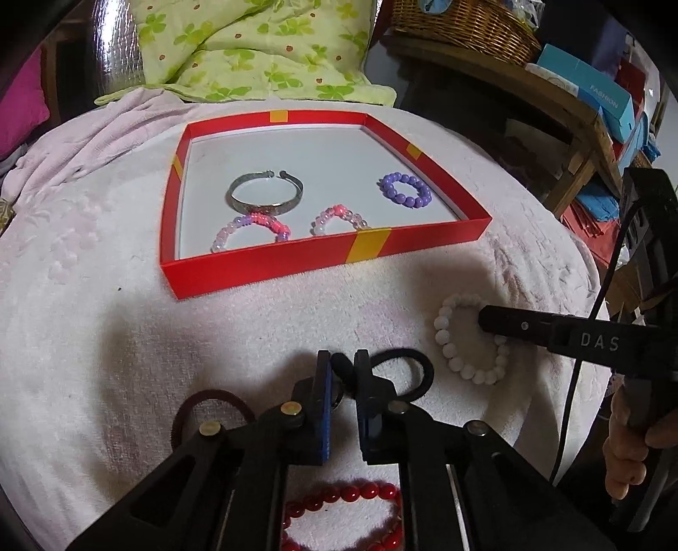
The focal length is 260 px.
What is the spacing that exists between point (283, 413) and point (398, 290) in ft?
0.389

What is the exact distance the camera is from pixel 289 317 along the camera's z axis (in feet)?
0.480

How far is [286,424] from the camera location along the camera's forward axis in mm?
70

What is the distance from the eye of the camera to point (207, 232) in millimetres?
166

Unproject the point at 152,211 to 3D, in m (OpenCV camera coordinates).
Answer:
(-0.168, -0.072, 0.183)

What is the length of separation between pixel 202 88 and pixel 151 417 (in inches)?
26.54

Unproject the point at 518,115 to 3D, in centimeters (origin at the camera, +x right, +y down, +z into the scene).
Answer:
(59.4, -58.1, 55.6)

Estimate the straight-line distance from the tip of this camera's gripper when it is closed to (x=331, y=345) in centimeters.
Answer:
1.2

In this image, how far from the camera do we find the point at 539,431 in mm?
124

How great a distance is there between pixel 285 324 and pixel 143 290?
0.338ft

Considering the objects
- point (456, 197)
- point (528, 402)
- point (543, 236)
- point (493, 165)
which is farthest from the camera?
point (493, 165)

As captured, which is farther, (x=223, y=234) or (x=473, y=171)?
(x=473, y=171)

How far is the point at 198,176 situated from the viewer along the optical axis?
20.9 cm

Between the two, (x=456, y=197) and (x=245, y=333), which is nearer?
(x=245, y=333)

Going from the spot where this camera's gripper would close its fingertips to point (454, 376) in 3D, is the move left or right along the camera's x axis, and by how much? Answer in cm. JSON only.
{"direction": "right", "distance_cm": 7.0}

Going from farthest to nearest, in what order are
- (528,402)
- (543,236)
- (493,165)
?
(493,165) → (543,236) → (528,402)

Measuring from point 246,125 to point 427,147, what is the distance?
0.289 metres

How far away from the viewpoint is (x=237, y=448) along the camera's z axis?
0.062m

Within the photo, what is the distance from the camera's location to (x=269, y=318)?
0.144 m

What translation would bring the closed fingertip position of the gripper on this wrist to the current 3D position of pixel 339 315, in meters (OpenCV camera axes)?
(0.001, -0.020, 0.021)

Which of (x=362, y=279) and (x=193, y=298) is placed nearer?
(x=193, y=298)

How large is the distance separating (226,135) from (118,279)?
0.762 ft

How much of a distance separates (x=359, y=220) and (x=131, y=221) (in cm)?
20.4

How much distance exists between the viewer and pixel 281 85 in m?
0.501

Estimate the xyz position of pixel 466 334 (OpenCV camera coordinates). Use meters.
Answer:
(0.086, 0.029, 0.159)

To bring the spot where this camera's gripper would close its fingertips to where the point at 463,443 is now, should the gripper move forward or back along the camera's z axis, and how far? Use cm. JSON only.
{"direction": "back", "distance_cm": 6.9}

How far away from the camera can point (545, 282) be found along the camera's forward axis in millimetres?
218
